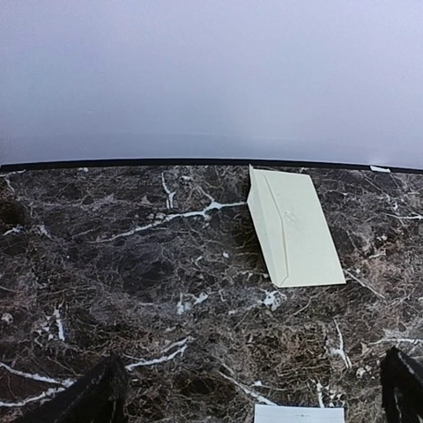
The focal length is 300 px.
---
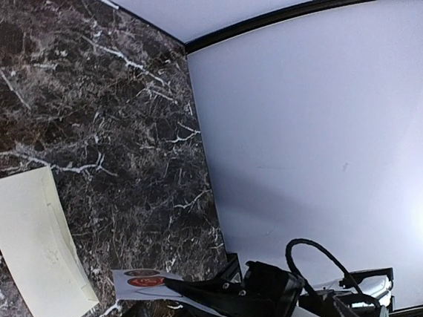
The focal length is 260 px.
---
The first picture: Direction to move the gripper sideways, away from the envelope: left.
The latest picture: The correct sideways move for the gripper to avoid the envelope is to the right.
